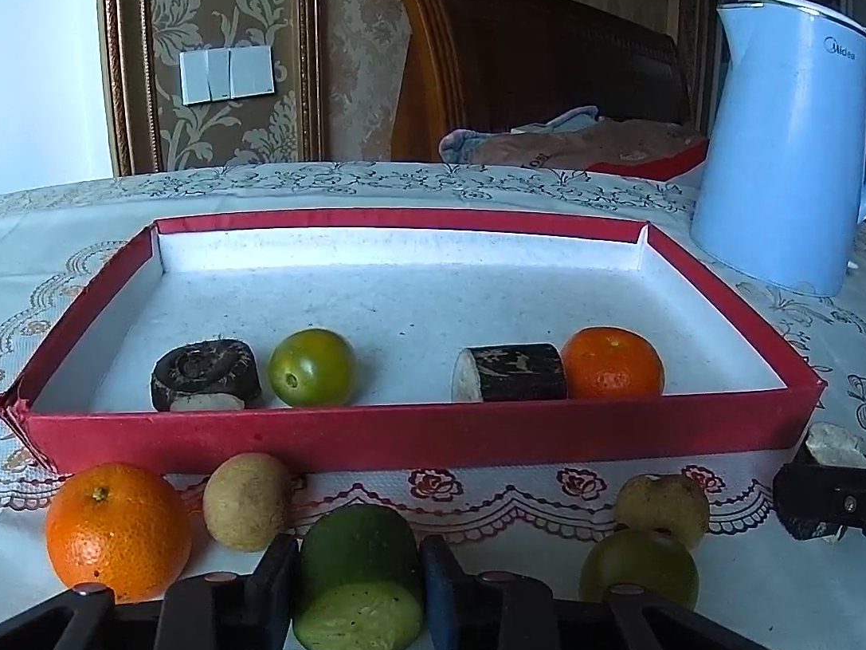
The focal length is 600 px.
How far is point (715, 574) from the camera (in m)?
0.163
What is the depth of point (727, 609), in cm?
15.1
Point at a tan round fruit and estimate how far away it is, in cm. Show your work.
Pixel: (246, 492)
Opposite edges: (246, 453), (246, 550)
Size in the image = 550 - 453 = 97 px
True size: about 2.9 cm
Distance = focal length * true size / size in the image = 600 * 2.9 / 97 = 17.9 cm
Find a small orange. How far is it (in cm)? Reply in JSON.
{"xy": [118, 528], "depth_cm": 14.7}
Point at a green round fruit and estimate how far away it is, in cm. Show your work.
Pixel: (313, 366)
Opposite edges: (268, 367), (354, 367)
Size in the image = 354 - 268 = 86 px
True size: about 3.2 cm
Distance = focal length * true size / size in the image = 600 * 3.2 / 86 = 22.3 cm
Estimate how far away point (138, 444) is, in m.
0.188
